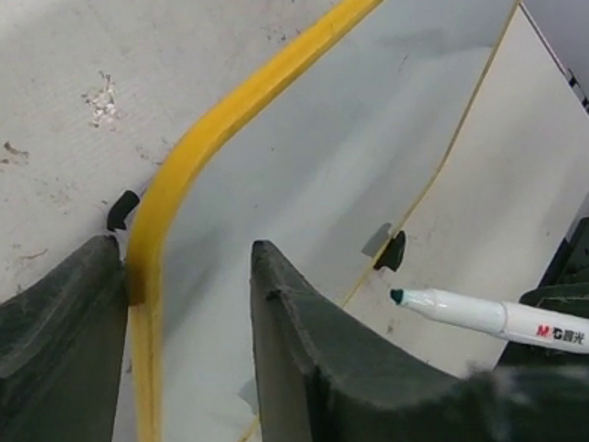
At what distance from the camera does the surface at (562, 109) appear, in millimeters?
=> 743 millimeters
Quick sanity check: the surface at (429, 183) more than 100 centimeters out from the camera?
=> No
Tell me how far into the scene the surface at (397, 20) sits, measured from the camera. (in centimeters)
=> 19.7 centimeters
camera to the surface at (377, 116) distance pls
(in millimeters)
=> 243 millimeters
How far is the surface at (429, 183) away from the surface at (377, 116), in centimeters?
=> 28.7 centimeters
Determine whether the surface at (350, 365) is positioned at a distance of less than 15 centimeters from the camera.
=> Yes
